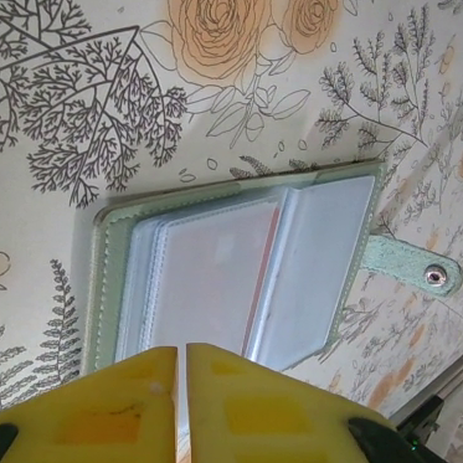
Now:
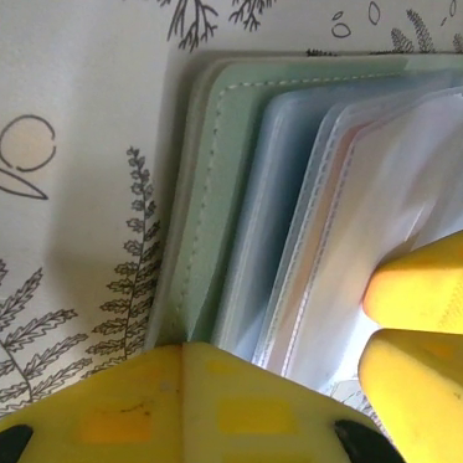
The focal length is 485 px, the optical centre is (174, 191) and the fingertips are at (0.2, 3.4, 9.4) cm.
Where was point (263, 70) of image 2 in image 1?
[133, 209]
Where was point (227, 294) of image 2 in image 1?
[123, 336]
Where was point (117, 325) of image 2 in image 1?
[51, 356]
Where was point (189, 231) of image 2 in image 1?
[97, 299]
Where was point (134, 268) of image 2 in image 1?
[60, 322]
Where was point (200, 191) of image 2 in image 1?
[101, 277]
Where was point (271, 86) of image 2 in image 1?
[139, 216]
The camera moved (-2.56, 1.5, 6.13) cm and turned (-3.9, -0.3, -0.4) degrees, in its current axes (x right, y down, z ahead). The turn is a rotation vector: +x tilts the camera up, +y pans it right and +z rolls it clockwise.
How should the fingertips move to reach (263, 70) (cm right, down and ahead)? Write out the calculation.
In image 1: (133, 209)
Lens distortion: small
Without the rotation = (133, 209) rotated by (3.9, 0.3, 0.4) degrees = (136, 176)
Parallax in x = 136 - 263 = -127 px
Pixels from centre = 136 - 174 = -38 px
Depth = (focal length × move right - pixels from centre × move ahead) / parallax = (485 × (-2.56) - (-38) × 6.13) / (-127) = (-1241.6 - (-232.94)) / (-127) = -1008.66 / (-127) = 7.9 cm
Right of the camera = (x - centre x) × depth / focal length = (263 - 174) × 7.9 / 485 = 1.4 cm
Down from the camera = (y - centre y) × depth / focal length = (70 - 191) × 7.9 / 485 = -2.0 cm
From the fingertips = (right, down, depth) - fingertips = (1.4, -2.0, 7.9) - (0.2, 3.4, 9.4) = (1.2, -5.4, -1.5) cm
Would closing now pinch that exact spot? no
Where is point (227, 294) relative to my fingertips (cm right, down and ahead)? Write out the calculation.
In image 1: (123, 336)
Lens distortion: small
Without the rotation = (123, 336) rotated by (3.9, 0.3, 0.4) degrees = (126, 300)
Parallax in x = 126 - 227 = -101 px
Pixels from centre = 126 - 174 = -48 px
Depth = (focal length × move right - pixels from centre × move ahead) / parallax = (485 × (-2.56) - (-48) × 6.13) / (-101) = (-1241.6 - (-294.24)) / (-101) = -947.36 / (-101) = 9.4 cm
Right of the camera = (x - centre x) × depth / focal length = (227 - 174) × 9.4 / 485 = 1.0 cm
Down from the camera = (y - centre y) × depth / focal length = (294 - 191) × 9.4 / 485 = 2.0 cm
From the fingertips = (right, down, depth) - fingertips = (1.0, 2.0, 9.4) - (0.2, 3.4, 9.4) = (0.8, -1.4, 0.0) cm
Would closing now pinch that exact spot? maybe
